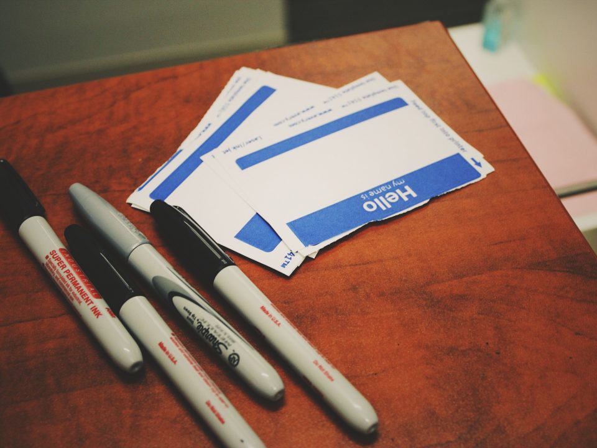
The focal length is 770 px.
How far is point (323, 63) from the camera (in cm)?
42.7
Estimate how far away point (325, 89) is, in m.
0.409
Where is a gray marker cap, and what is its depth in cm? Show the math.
Location: (107, 220)
Endpoints: (70, 186), (136, 247)
Apparent size = sqrt((136 - 70)^2 + (247 - 186)^2) = 90 px
Physical size: about 4.0 cm
Distance = focal length * physical size / apparent size = 770 * 4.0 / 90 = 34.2 cm
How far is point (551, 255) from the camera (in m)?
0.337
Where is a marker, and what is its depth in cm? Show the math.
Location: (263, 315)
Endpoints: (153, 201), (374, 431)
Apparent size = sqrt((374 - 153)^2 + (431 - 201)^2) = 319 px
Physical size: about 12.8 cm
Distance = focal length * physical size / apparent size = 770 * 12.8 / 319 = 30.9 cm
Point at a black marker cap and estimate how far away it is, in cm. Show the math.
Location: (99, 267)
Endpoints: (68, 226), (125, 301)
Apparent size = sqrt((125 - 68)^2 + (301 - 226)^2) = 94 px
Physical size: about 3.9 cm
Distance = focal length * physical size / apparent size = 770 * 3.9 / 94 = 31.9 cm
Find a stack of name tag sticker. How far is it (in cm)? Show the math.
Location: (309, 165)
Endpoints: (127, 200), (476, 150)
Apparent size = sqrt((476 - 127)^2 + (200 - 150)^2) = 353 px
Physical size: about 17.1 cm
Distance = focal length * physical size / apparent size = 770 * 17.1 / 353 = 37.3 cm
